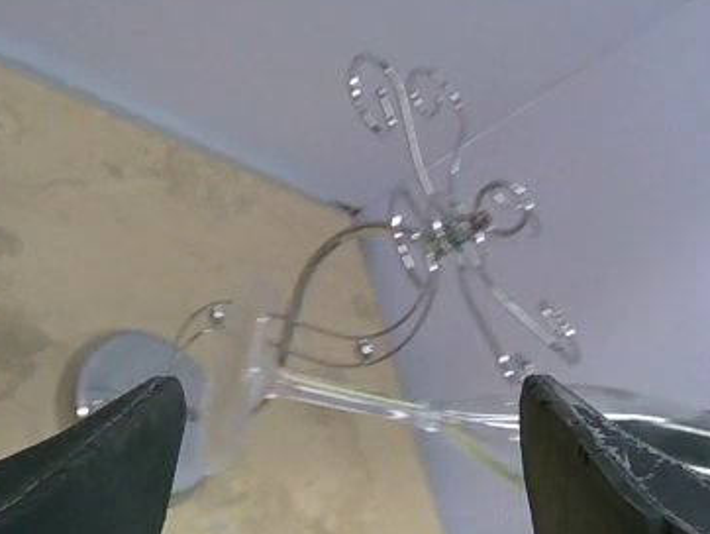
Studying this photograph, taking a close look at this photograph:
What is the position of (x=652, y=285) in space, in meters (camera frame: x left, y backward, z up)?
(-0.338, -0.851, -0.021)

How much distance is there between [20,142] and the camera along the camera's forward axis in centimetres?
67.2

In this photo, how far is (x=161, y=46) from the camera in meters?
0.763

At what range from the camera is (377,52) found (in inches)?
33.46

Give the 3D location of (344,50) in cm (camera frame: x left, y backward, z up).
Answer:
(1.1, -83.4, 23.7)

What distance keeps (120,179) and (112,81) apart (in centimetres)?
11.3

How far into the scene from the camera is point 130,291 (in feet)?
2.267

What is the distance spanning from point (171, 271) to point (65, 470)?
2.175 feet

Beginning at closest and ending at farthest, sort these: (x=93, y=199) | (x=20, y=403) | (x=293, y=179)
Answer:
(x=20, y=403) → (x=93, y=199) → (x=293, y=179)

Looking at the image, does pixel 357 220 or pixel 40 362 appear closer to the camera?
pixel 40 362

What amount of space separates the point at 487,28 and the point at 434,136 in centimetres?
18.8

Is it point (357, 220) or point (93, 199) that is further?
point (357, 220)

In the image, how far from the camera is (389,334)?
3.319 ft

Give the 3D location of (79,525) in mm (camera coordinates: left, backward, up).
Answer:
(35, -99, -33)

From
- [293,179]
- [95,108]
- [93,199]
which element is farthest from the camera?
[293,179]

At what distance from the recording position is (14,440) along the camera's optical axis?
0.538 meters

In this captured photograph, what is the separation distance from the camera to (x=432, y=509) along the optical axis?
0.897 metres

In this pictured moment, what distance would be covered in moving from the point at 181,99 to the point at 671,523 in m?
0.817

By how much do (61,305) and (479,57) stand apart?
21.61 inches

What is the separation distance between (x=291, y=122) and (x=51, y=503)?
85.1 cm

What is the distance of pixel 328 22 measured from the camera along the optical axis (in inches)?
31.21

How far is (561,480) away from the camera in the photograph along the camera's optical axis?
113 millimetres
